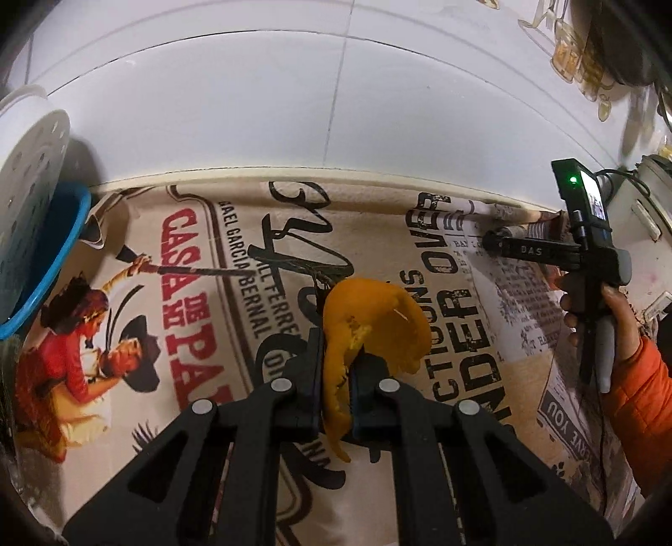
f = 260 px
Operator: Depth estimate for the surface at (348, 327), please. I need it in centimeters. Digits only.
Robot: 10.4
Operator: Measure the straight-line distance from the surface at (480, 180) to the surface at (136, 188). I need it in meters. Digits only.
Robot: 0.356
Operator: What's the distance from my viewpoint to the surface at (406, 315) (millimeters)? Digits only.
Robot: 118
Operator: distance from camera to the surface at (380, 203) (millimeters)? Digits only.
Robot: 232
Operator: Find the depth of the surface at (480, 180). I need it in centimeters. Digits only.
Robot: 24.6
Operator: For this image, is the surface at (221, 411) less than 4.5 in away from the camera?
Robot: yes
